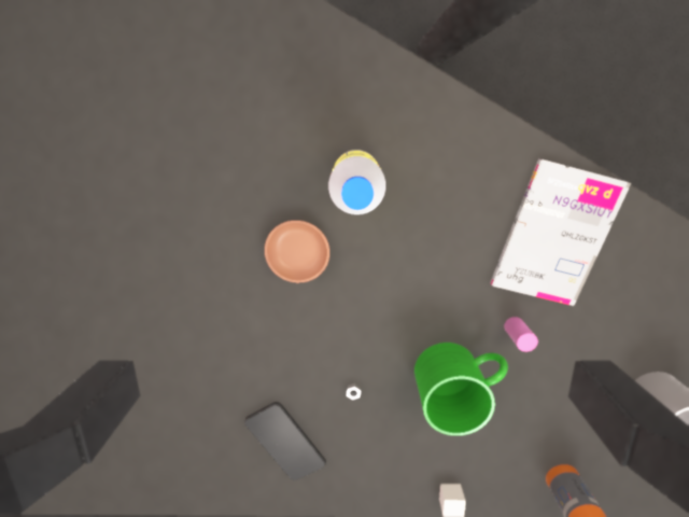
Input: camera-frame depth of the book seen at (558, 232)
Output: 53.9 cm
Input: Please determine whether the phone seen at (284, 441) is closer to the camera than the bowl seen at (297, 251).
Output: no
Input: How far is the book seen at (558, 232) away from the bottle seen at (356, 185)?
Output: 31.3 cm
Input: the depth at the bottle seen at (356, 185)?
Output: 37.8 cm
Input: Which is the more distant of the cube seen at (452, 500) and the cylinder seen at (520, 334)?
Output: the cube
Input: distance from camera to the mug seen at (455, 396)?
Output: 61.8 cm
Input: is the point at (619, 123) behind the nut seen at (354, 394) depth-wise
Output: yes
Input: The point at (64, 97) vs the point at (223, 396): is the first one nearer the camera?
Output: yes
